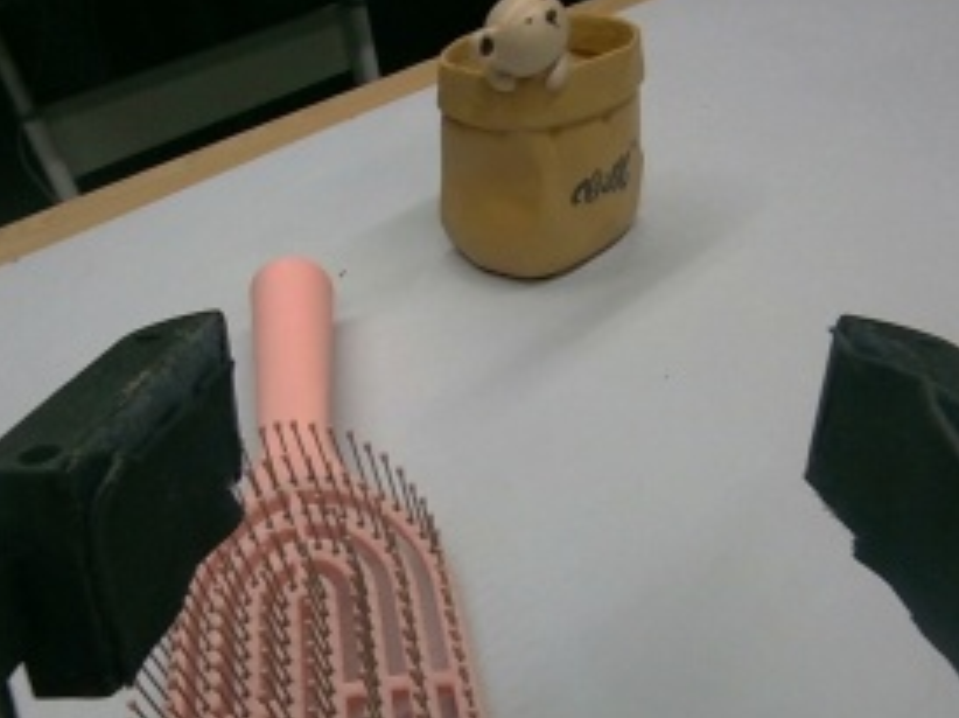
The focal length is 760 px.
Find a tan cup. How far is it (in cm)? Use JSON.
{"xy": [540, 148], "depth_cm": 26.4}
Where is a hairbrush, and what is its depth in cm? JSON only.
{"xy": [309, 698], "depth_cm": 17.4}
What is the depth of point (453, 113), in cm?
27.3
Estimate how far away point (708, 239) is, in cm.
30.9
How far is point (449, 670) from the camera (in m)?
0.176
